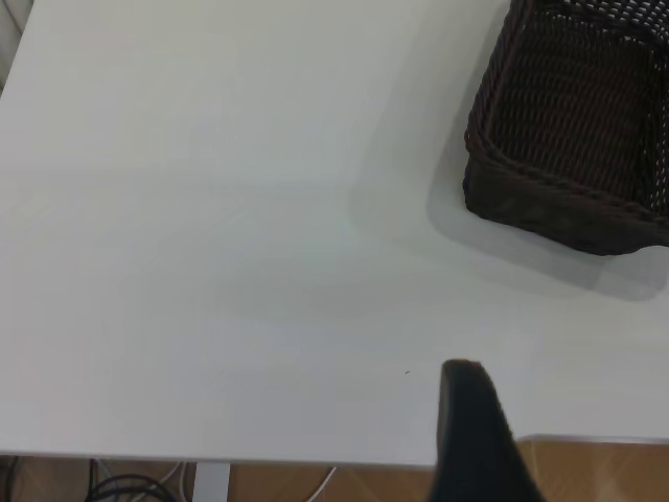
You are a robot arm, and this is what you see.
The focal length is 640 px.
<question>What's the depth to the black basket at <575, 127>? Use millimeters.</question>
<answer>540mm</answer>
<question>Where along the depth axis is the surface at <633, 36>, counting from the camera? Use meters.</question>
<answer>0.591m</answer>
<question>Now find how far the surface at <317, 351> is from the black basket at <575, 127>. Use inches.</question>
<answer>11.4in</answer>
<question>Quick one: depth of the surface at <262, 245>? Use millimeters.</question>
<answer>489mm</answer>
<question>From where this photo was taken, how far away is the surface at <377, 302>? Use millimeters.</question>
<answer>474mm</answer>
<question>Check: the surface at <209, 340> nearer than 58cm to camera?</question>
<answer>Yes</answer>
